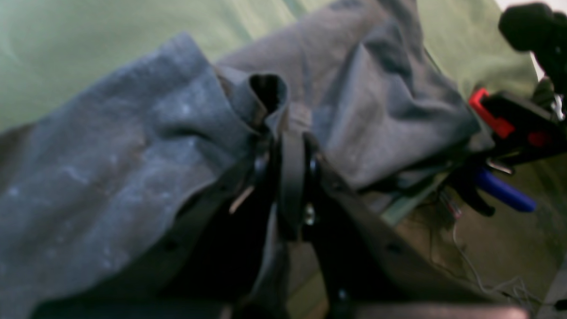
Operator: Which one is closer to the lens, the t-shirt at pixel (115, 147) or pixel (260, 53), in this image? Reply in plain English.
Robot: Comparing the t-shirt at pixel (115, 147) and pixel (260, 53), the smaller distance from the camera belongs to the t-shirt at pixel (115, 147).
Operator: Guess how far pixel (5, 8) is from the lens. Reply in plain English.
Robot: From the lens, pixel (5, 8) is about 16.6 cm away.
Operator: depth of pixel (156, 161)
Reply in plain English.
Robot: Pixel (156, 161) appears at a camera distance of 15.4 cm.
